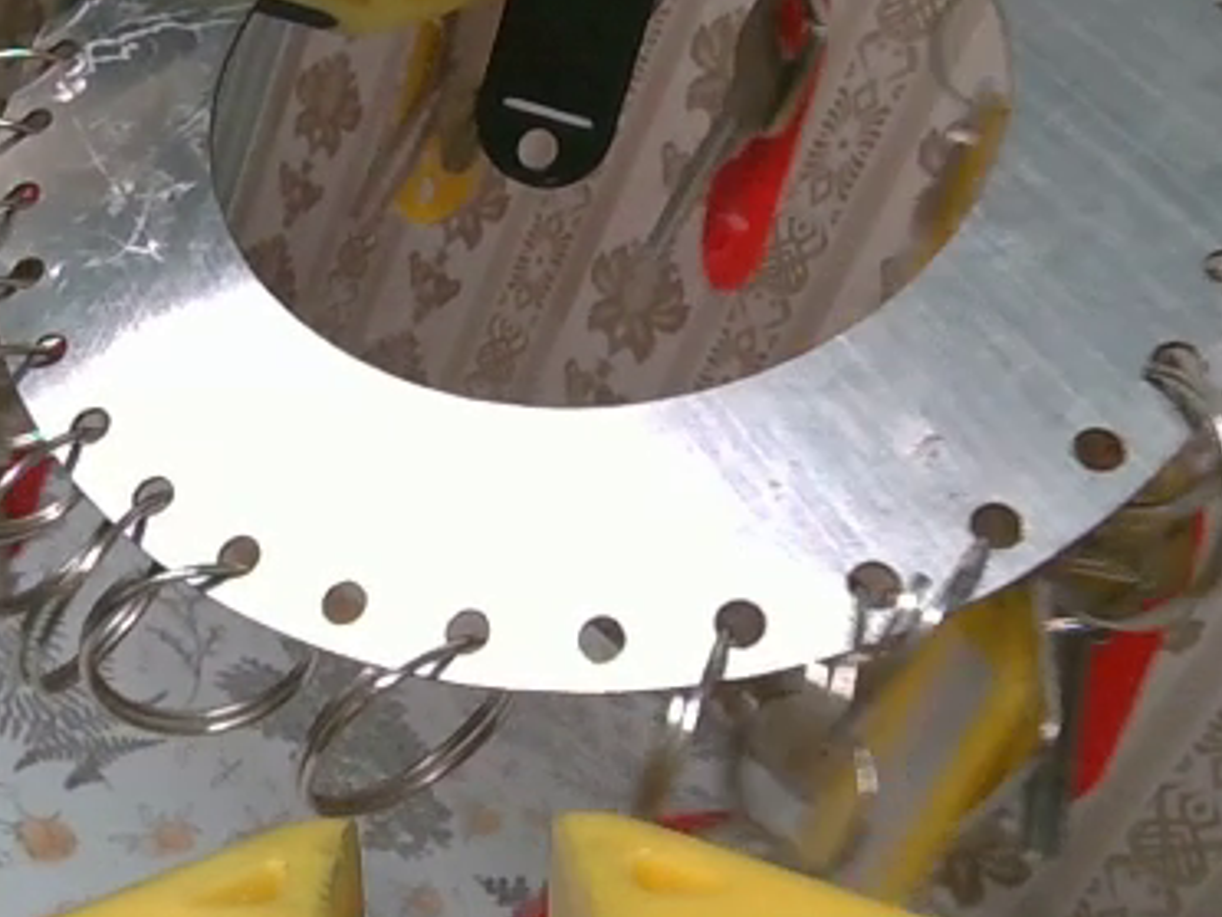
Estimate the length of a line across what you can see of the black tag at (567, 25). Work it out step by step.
Real size ≈ 2.2 cm
Edges: (508, 6), (639, 48)
Size in pixels = √((639 - 508)² + (48 - 6)²) = 138 px
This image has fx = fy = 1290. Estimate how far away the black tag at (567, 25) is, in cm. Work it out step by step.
Distance = focal length × real size / size in pixels = 1290 × 2.2 / 138 = 20.6 cm
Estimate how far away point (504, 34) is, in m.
0.20
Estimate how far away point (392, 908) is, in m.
0.46
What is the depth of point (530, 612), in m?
0.11
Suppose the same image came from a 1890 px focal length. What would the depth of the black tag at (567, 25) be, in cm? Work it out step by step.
Distance = focal length × real size / size in pixels = 1890 × 2.2 / 138 = 30.1 cm
